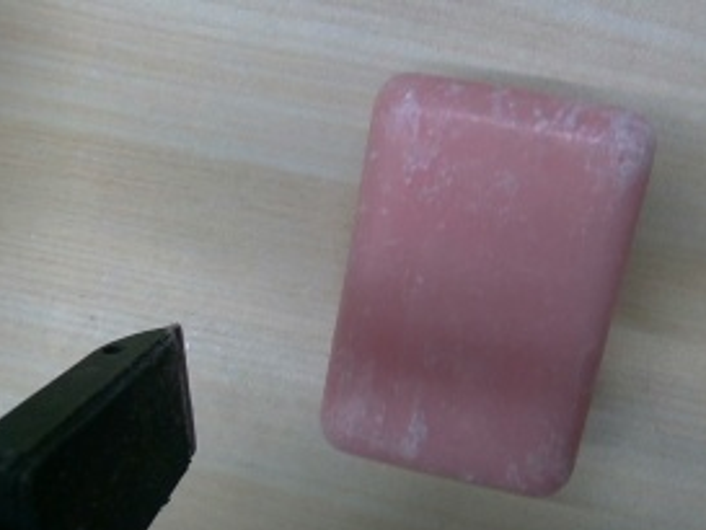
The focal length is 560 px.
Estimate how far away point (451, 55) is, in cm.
12.6
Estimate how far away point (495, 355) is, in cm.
10.4
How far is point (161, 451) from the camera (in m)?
0.08
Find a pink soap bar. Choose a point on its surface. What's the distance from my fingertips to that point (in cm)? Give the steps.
Where the fingertips would meet: at (457, 342), depth ≈ 11.2 cm
Pink soap bar: at (508, 169), depth ≈ 9.9 cm
Ahead = object depth - fingertip depth = 9.9 - 11.2 = -1.3 cm
Right of the fingertips ≈ 0.8 cm
Down from the fingertips ≈ -3.1 cm
Straight-line distance = sqrt(ahead^2 + right^2 + down^2) = sqrt((-1.3)^2 + 0.8^2 + (-3.1)^2) = 3.5 cm
